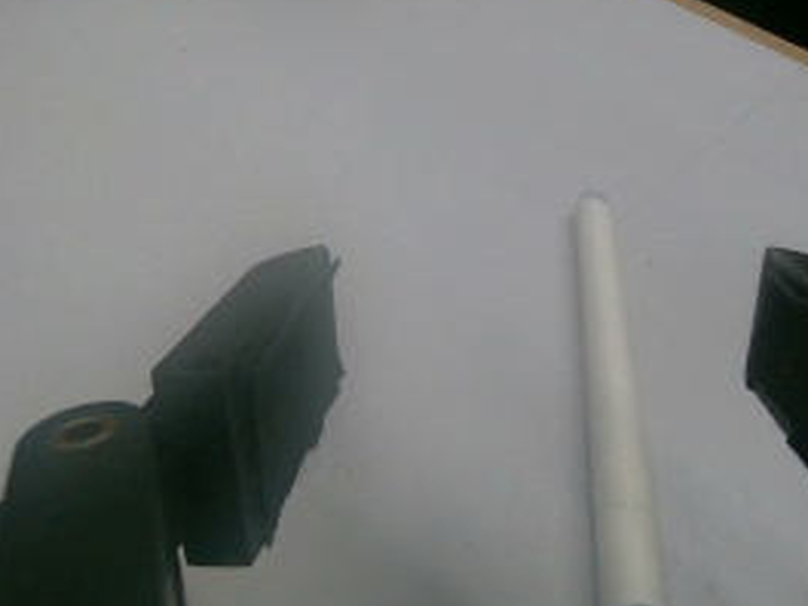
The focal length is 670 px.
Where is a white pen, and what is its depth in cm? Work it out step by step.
Location: (616, 442)
Edges: (587, 422), (639, 416)
Size in the image = √((639 - 587)² + (422 - 416)²) = 52 px
Actual size ≈ 1.2 cm
Depth = focal length · actual size / size in the image = 670 · 1.2 / 52 = 15.5 cm
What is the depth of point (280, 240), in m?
0.193
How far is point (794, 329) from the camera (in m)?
0.087
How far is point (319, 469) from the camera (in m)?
0.144
